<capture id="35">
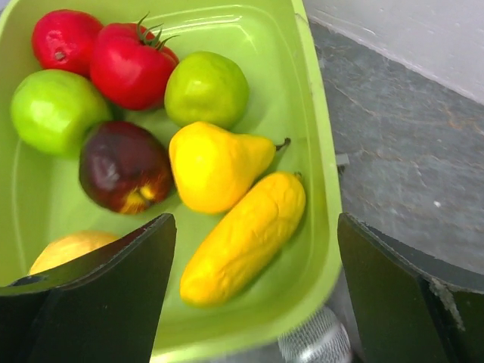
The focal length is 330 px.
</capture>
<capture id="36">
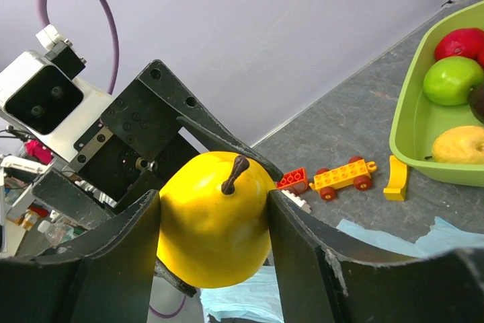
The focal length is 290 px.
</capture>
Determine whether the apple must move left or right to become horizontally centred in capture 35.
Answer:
right
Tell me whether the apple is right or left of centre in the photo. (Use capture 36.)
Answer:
right
